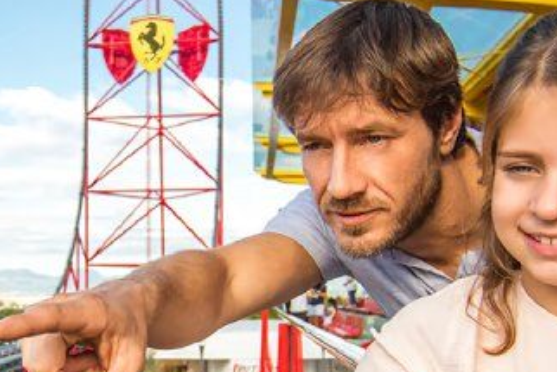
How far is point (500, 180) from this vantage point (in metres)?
1.23

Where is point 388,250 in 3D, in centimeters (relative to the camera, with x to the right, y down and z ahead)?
(19, 11, 177)

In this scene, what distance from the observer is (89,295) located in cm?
105

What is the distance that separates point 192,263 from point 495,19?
22.1 ft

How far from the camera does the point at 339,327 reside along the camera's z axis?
6648mm

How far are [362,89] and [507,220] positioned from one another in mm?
439

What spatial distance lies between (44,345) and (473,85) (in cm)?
898

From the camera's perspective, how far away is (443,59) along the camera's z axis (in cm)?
167

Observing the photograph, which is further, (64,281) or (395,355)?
(64,281)

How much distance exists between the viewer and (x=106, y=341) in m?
1.03

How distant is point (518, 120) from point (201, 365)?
18.9m

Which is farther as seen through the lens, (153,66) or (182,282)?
(153,66)

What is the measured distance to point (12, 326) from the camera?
89 centimetres

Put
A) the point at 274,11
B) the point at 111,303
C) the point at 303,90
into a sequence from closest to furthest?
the point at 111,303 → the point at 303,90 → the point at 274,11

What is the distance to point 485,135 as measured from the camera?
4.33 feet

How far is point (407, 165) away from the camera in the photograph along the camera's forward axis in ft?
5.27

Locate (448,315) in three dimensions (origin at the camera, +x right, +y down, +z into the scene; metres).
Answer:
(0.20, 0.16, 1.23)

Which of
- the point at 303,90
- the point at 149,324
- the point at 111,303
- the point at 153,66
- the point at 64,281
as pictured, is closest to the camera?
the point at 111,303

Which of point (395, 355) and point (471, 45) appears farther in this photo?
point (471, 45)

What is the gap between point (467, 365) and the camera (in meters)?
1.17

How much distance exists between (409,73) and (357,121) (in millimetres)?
120

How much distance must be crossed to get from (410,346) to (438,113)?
58 cm

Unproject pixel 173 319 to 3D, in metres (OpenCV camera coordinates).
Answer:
(-0.16, 0.20, 1.45)
